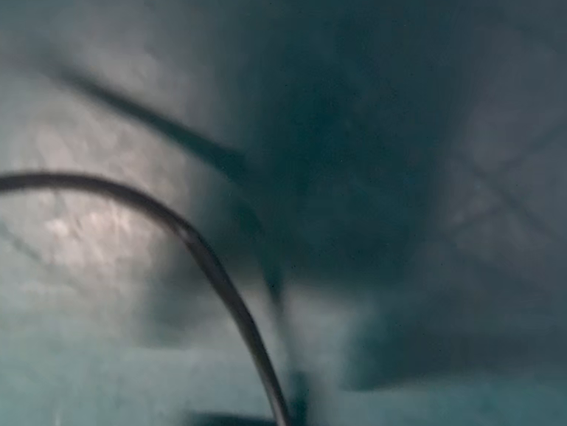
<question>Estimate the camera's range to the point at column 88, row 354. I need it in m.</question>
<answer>0.109 m</answer>
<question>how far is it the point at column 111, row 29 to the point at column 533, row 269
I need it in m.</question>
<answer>0.080 m</answer>
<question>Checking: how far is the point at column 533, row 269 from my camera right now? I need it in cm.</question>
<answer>9.3 cm</answer>
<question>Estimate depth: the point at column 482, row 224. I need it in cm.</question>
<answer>8.9 cm</answer>
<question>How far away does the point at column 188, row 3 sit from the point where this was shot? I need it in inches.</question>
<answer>2.8 in</answer>
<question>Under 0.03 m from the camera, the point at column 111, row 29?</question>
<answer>no</answer>
